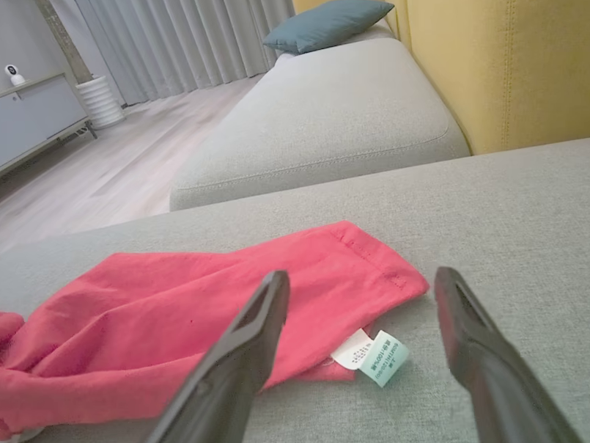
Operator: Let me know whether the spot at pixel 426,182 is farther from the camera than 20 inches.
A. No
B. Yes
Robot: A
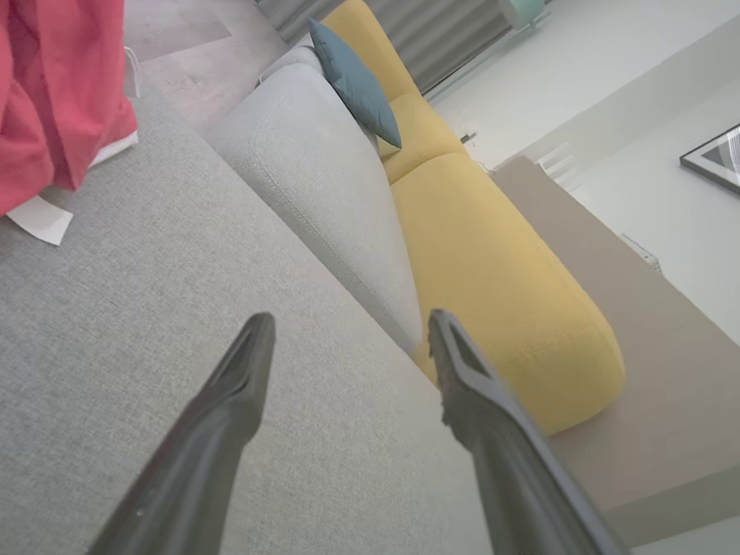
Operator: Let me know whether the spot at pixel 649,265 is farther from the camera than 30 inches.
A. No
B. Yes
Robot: B
